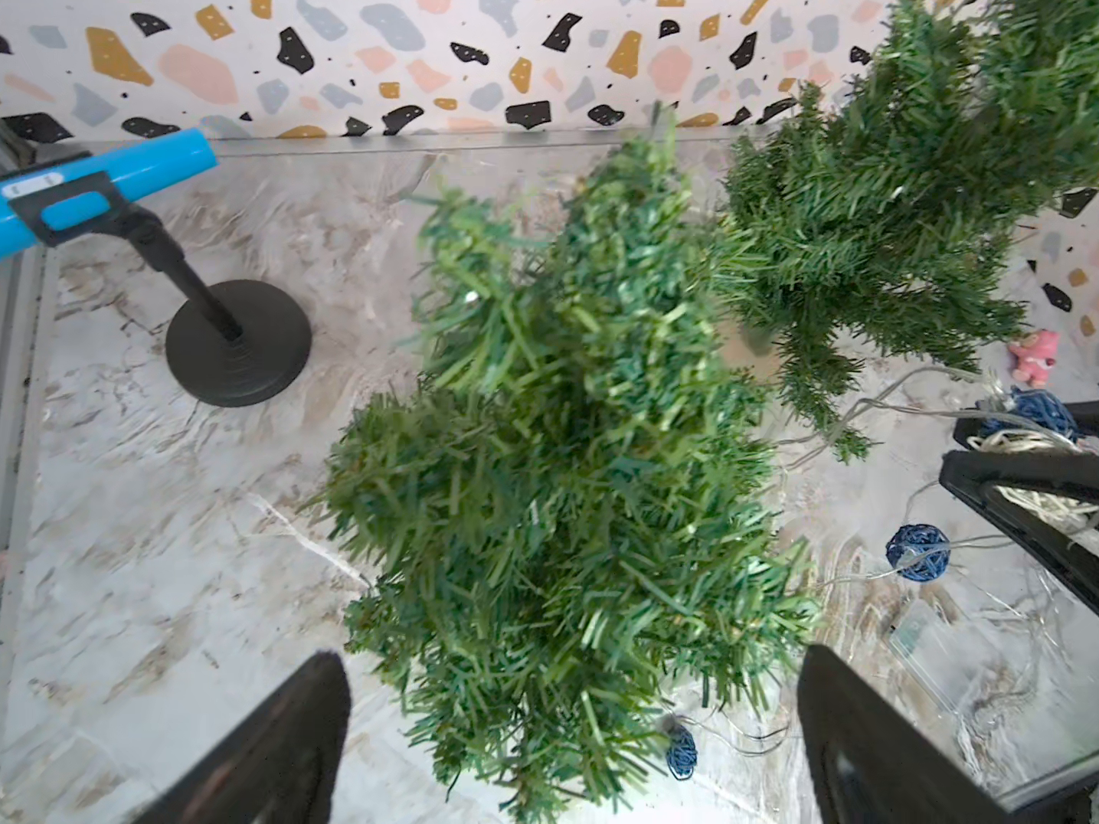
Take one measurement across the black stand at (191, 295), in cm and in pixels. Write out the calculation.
True size ~ 20.1 cm
Endpoints: (78, 178), (282, 389)
Apparent size = sqrt((282 - 78)**2 + (389 - 178)**2) = 293 px
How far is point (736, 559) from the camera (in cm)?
18.1
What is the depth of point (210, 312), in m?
0.412
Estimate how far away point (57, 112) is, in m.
0.474
